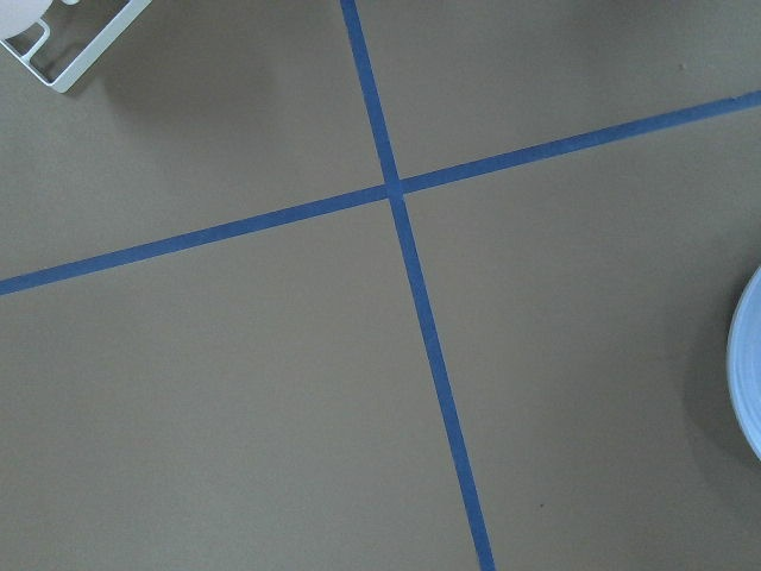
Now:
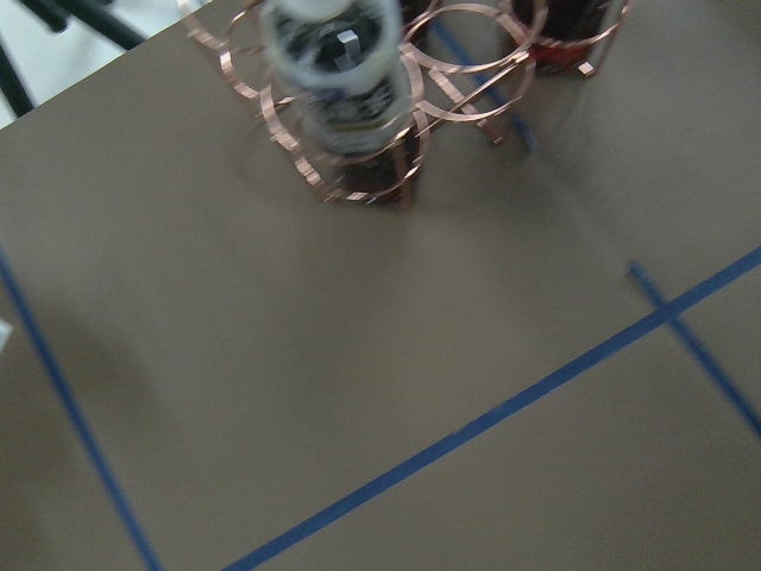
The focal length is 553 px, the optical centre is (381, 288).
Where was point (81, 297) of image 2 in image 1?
out of view
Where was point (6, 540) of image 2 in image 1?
[233, 82]
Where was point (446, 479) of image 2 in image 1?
[709, 140]
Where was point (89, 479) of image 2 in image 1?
[339, 43]
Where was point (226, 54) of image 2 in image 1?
out of view
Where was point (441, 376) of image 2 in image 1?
[734, 41]
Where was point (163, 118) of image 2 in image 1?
out of view
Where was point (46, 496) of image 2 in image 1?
[287, 48]
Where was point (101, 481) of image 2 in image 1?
[352, 48]
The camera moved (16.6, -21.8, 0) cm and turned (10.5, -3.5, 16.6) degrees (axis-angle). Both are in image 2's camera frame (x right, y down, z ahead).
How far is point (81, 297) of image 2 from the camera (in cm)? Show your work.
Same point in image 1: out of view, so can't triangulate
Estimated depth: about 41.4 cm
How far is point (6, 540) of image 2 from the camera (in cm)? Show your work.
Same point in image 1: (233, 82)
Lens distortion: small
With the camera's turn undone = (233, 82) rotated by (-10.5, 3.5, -16.6) degrees = (238, 235)
Disparity in y = 235 - 540 = -305 px
Pixels from centre = 235 - 288 = -53 px
Depth = (focal length * move down - pixels from centre * move ahead) / disparity = (553 * (-21.8) - (-53) * 0) / (-305) = (-12055.4 - 0) / (-305) = -12055.4 / (-305) = 39.5 cm
